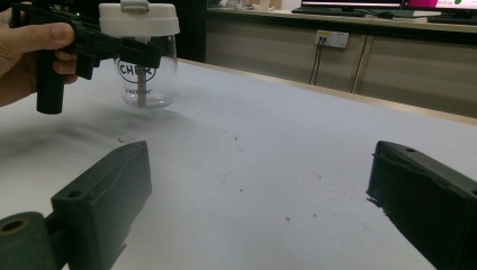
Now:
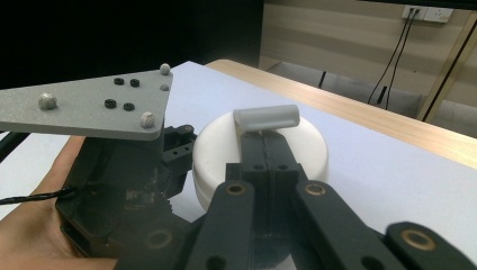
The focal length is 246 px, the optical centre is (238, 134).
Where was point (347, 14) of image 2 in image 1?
[274, 41]
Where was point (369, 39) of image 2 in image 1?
[294, 61]
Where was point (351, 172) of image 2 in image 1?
[247, 95]
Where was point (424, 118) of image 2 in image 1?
hidden
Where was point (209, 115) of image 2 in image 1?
hidden
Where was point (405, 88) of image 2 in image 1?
hidden
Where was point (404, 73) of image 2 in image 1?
hidden
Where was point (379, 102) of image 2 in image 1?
hidden
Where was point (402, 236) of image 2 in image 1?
on the gripper
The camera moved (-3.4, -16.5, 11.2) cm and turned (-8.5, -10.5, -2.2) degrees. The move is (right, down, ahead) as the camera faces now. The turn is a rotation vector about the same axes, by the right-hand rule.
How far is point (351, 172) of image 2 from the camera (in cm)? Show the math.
Same point in image 1: (247, 95)
Lens distortion: small
Corrected for the turn = (247, 95) rotated by (8.5, 10.5, 2.2) degrees = (297, 56)
Disparity in y = 56 - 172 = -116 px
Pixels from centre = 56 - 134 = -78 px
Depth = (focal length * move down - pixels from centre * move ahead) / disparity = (246 * (-16.5) - (-78) * 11.2) / (-116) = (-4059 - (-873.6)) / (-116) = -3185.4 / (-116) = 27.5 cm
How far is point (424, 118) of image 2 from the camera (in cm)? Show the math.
Same point in image 1: hidden, so can't triangulate
Estimated depth ~ 127.2 cm
